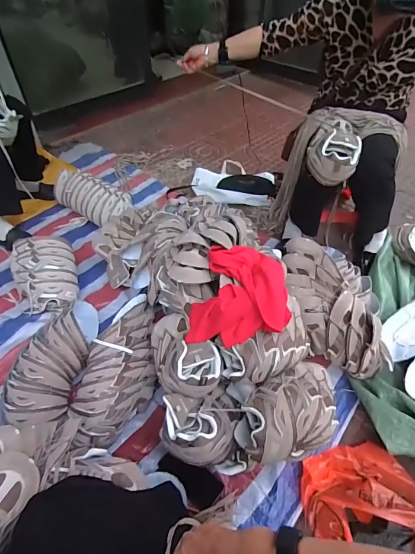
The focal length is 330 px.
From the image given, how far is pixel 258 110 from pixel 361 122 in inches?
47.02

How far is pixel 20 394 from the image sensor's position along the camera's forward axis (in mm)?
786

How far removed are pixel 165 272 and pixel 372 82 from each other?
2.780ft

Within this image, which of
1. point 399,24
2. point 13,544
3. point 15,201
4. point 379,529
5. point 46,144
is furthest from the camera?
point 46,144

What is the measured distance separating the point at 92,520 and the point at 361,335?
29.58 inches

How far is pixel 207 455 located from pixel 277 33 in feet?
4.000

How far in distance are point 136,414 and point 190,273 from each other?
1.302 feet

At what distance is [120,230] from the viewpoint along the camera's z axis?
1.181 meters

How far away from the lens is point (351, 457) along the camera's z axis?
81.1 centimetres

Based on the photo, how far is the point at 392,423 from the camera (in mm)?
820

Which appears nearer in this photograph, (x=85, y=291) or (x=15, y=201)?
(x=85, y=291)

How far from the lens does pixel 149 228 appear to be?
105.6cm

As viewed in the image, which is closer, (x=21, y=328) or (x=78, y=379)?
(x=78, y=379)

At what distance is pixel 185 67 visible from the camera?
1202 millimetres

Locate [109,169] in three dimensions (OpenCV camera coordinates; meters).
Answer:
(-0.491, -0.542, 1.674)

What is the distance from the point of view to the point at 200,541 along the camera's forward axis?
391 mm

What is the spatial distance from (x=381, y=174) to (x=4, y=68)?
1.555 metres

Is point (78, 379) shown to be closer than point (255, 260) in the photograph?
No

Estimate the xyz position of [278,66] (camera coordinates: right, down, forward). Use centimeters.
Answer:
(50.6, -150.1, 237.2)

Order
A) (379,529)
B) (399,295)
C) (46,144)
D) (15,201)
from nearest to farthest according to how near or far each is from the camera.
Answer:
(379,529), (399,295), (15,201), (46,144)

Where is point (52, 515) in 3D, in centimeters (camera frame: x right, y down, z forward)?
(-26.5, 40.8, 56.8)

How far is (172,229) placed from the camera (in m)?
1.014

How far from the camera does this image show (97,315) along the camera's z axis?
1.115 m
